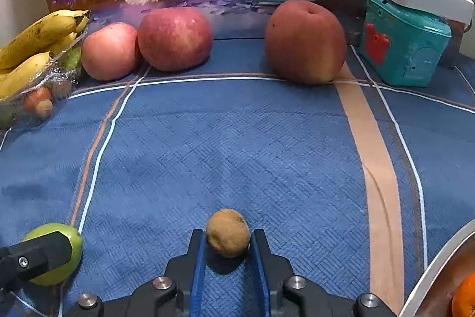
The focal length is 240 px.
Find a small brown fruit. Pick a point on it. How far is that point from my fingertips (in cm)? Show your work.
Where the fingertips would meet: at (227, 241), depth ≈ 12.9 cm
Small brown fruit: at (228, 233), depth ≈ 11.9 cm
Forward = object depth - fingertip depth = 11.9 - 12.9 = -1.0 cm
Right of the fingertips ≈ 0.0 cm
Down from the fingertips ≈ -0.7 cm
Total distance = √(forward² + right² + down²) = √((-1.0)² + 0.0² + (-0.7)²) = 1.2 cm
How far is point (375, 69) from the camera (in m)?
0.209
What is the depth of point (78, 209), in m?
0.157
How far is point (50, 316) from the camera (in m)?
0.114
